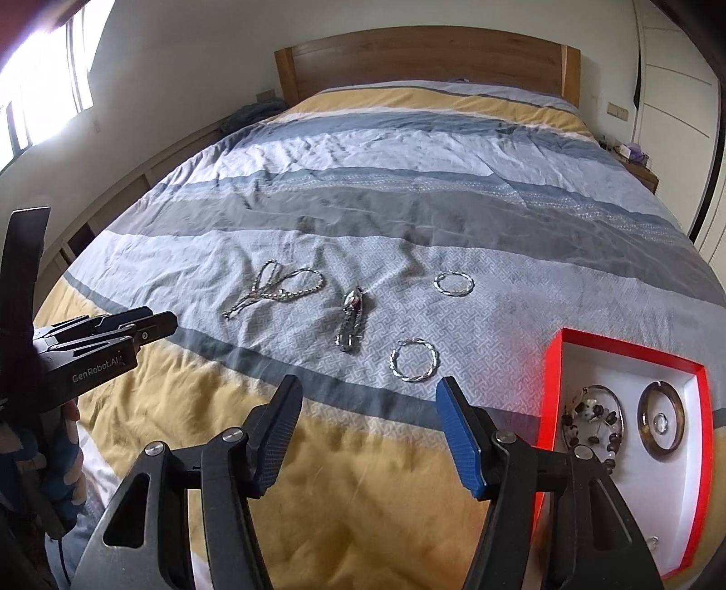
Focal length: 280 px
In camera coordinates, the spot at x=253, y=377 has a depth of 227 mm.
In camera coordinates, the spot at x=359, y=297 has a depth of 279 mm.
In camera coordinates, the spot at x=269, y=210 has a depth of 429 mm.
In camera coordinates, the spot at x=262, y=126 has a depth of 1101 mm.
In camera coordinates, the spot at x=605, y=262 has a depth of 260 mm.
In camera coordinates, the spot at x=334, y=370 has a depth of 228 mm.
